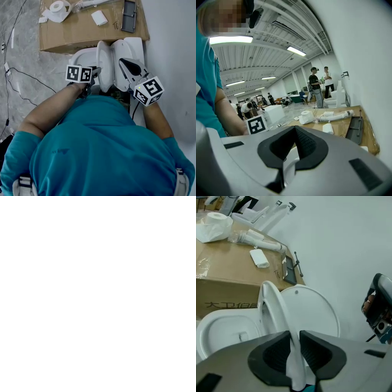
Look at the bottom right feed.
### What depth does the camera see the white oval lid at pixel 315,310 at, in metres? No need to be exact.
0.26

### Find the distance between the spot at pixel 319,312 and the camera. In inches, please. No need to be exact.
10

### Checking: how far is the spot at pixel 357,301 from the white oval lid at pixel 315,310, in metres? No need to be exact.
0.28

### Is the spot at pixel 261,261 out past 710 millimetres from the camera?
No.

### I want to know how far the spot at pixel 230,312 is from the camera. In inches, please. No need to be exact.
14

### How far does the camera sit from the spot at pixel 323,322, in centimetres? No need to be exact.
23

